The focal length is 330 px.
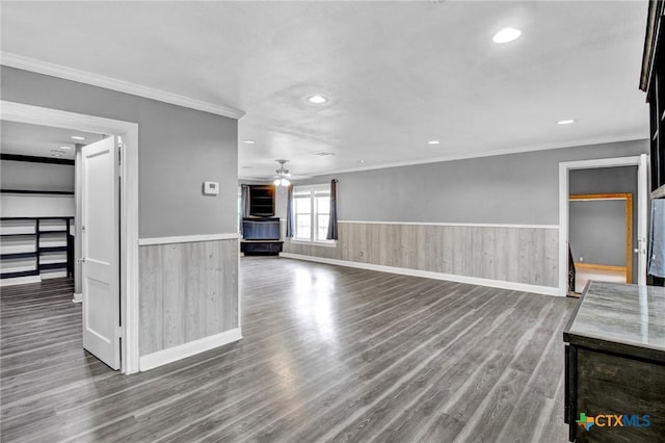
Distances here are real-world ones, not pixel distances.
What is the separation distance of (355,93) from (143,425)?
308 centimetres

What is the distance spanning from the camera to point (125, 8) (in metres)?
1.78

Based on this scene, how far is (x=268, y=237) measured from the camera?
10.5m

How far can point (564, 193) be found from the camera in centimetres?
539

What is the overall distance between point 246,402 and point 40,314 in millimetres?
3859

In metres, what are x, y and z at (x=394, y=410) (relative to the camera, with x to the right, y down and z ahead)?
(0.43, 1.33, 2.31)

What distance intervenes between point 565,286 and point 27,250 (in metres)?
9.72

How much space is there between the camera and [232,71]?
2.59 m

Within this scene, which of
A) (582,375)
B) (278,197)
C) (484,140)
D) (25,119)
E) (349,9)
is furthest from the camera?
(278,197)

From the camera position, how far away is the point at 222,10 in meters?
1.80

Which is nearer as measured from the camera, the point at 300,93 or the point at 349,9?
the point at 349,9

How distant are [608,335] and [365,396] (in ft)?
5.64

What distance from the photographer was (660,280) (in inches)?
135

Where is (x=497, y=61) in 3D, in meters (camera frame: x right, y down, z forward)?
(1.23, -1.19, 2.46)

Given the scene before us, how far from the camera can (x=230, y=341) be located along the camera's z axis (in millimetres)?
3527

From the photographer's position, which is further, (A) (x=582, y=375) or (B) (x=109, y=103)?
(B) (x=109, y=103)

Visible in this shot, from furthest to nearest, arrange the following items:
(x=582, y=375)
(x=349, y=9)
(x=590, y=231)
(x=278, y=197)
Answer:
(x=278, y=197) > (x=590, y=231) > (x=349, y=9) > (x=582, y=375)

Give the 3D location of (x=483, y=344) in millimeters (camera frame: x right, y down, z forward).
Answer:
(1593, 1297, 3463)

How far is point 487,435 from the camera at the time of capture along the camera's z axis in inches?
80.4

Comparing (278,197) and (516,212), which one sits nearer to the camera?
(516,212)

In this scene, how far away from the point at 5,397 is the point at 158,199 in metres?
1.83

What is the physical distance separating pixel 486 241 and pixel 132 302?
227 inches

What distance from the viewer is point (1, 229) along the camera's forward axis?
6.07 m
